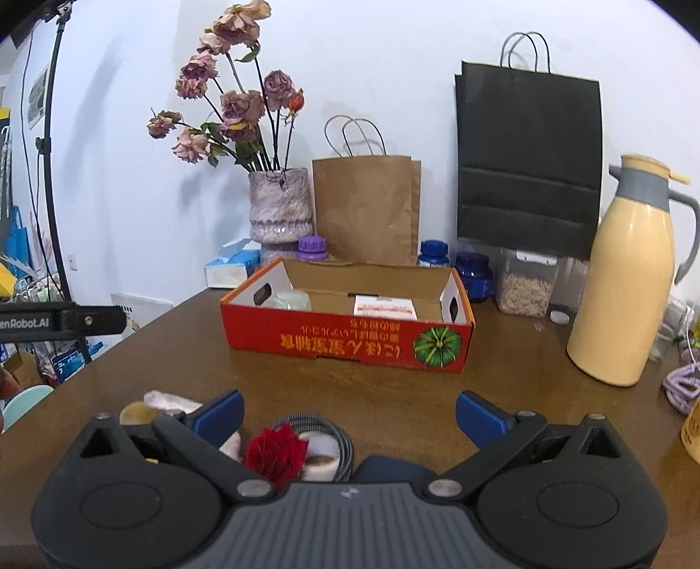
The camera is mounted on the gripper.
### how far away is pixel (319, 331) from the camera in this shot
39.5 centimetres

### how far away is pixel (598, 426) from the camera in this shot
7.0 centimetres

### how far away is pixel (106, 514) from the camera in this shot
3.7 centimetres

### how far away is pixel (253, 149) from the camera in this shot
54.6 centimetres

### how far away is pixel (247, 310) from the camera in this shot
40.1 centimetres

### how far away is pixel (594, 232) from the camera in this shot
41.6 centimetres

